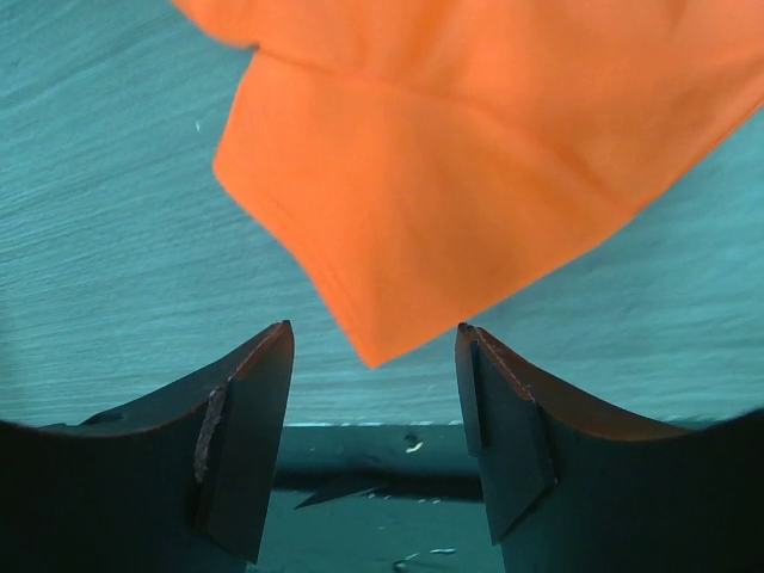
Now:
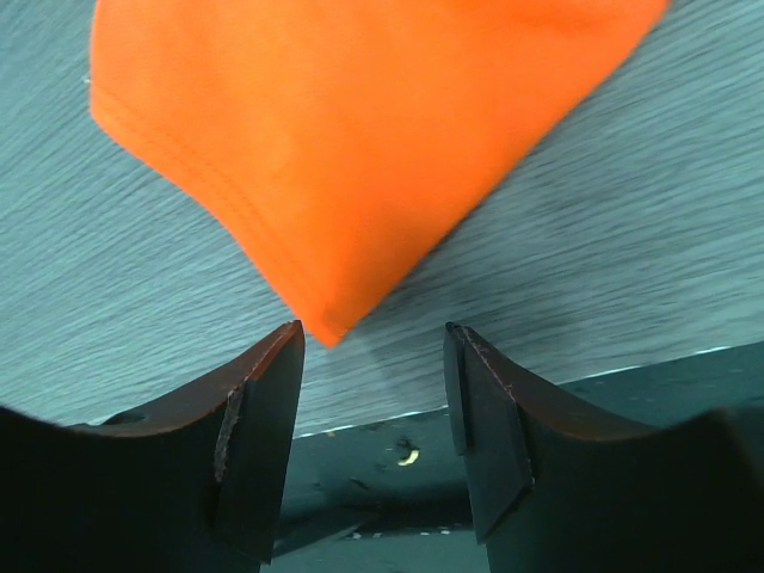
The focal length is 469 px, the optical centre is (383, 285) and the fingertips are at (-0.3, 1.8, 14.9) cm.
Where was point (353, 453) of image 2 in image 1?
[373, 437]
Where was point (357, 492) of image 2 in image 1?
[373, 465]
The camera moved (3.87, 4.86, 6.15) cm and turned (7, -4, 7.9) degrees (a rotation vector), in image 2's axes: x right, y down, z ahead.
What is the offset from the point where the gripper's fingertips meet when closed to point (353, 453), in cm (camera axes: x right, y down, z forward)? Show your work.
In image 1: (373, 437)
Lens distortion: small
Without the rotation = (373, 437) rotated by (-7, 4, -7.9) degrees = (432, 501)
Shift in x = 432 - 353 = 79 px
Pixels from centre = 432 - 383 = 49 px
Depth = (focal length * move right - pixels from centre * move ahead) / shift = (469 * 3.87 - 49 * 6.15) / 79 = (1815.03 - 301.35) / 79 = 1513.68 / 79 = 19.2 cm
Right of the camera = (x - centre x) * depth / focal length = (353 - 383) * 19.2 / 469 = -1.2 cm
Down from the camera = (y - centre y) * depth / focal length = (453 - 285) * 19.2 / 469 = 6.9 cm
From the fingertips = (right, down, depth) - fingertips = (-1.2, 6.9, 19.2) - (-0.3, 1.8, 14.9) = (-0.9, 5.1, 4.3) cm
Between the fingers? no
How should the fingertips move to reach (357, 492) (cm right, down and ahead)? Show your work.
In image 1: (373, 465)
Lens distortion: small
Without the rotation = (373, 465) rotated by (-7, 4, -7.9) degrees = (437, 532)
Shift in x = 437 - 357 = 80 px
Pixels from centre = 437 - 383 = 54 px
Depth = (focal length * move right - pixels from centre * move ahead) / shift = (469 * 3.87 - 54 * 6.15) / 80 = (1815.03 - 332.1) / 80 = 1482.93 / 80 = 18.5 cm
Right of the camera = (x - centre x) * depth / focal length = (357 - 383) * 18.5 / 469 = -1.0 cm
Down from the camera = (y - centre y) * depth / focal length = (492 - 285) * 18.5 / 469 = 8.2 cm
From the fingertips = (right, down, depth) - fingertips = (-1.0, 8.2, 18.5) - (-0.3, 1.8, 14.9) = (-0.7, 6.4, 3.6) cm
Between the fingers? no
